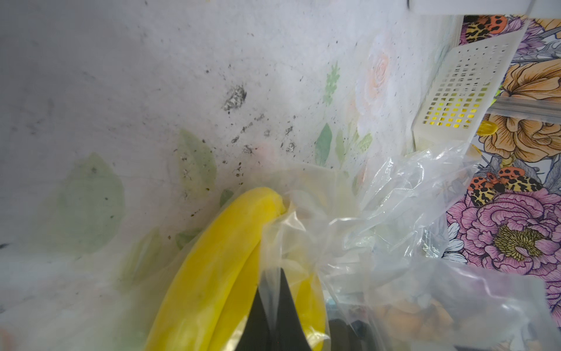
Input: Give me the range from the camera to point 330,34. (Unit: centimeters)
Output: About 15.7 cm.
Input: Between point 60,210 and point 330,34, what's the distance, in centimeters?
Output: About 19.3 cm.
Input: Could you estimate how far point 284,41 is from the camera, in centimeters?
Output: About 12.9 cm.
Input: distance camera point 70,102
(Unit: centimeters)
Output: About 7.2 cm.
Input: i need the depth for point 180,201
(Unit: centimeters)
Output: About 11.7 cm.
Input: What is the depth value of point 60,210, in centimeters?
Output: About 8.1 cm.
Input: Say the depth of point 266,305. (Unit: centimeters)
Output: About 7.1 cm.
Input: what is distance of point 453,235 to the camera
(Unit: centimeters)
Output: About 64.6 cm.
